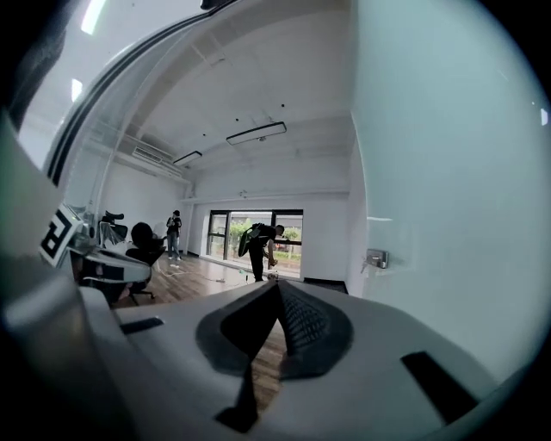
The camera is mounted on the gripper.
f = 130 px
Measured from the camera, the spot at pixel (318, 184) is 2.86m away.
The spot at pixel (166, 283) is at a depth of 1.78m.
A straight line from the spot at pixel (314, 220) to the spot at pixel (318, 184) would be 0.82m long.
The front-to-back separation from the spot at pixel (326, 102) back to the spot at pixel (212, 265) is 1.73m.
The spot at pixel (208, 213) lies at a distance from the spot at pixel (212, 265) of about 1.91m.
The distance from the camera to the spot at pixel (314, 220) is 2.95m.
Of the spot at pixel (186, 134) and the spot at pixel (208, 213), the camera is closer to the spot at pixel (186, 134).
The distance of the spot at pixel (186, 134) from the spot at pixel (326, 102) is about 3.34m.
